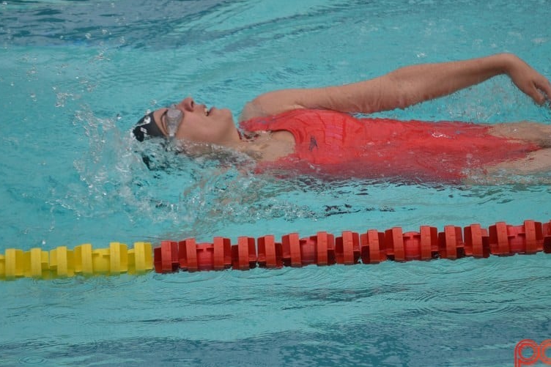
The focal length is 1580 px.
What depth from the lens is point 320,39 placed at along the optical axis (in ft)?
31.3

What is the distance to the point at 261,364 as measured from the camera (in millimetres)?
4867

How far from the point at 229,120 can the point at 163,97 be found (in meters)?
2.54

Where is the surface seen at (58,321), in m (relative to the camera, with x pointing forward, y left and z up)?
(5.39, 0.74, -0.47)

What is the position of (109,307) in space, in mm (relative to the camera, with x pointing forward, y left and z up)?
(5505, 578, -431)

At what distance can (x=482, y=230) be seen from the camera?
5.51m

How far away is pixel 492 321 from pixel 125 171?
2265 millimetres

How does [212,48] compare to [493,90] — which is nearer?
[493,90]

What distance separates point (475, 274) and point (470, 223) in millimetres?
703

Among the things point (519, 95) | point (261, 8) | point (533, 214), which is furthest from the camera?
point (261, 8)

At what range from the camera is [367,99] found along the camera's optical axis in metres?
6.86

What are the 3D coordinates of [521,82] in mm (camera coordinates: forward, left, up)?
(6326, -987, 406)

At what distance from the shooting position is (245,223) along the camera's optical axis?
639cm

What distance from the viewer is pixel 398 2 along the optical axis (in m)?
10.2

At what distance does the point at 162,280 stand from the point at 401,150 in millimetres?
1141

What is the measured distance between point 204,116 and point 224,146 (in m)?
0.15

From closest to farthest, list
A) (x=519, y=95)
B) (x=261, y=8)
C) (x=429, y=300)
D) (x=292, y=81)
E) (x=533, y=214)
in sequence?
(x=429, y=300) → (x=533, y=214) → (x=519, y=95) → (x=292, y=81) → (x=261, y=8)

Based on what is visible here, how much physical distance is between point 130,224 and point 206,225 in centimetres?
57

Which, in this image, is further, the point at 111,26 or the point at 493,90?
the point at 111,26

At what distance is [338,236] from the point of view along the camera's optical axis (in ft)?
20.8

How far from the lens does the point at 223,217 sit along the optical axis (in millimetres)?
6234

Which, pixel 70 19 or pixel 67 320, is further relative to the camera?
pixel 70 19

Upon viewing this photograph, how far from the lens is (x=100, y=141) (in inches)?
286
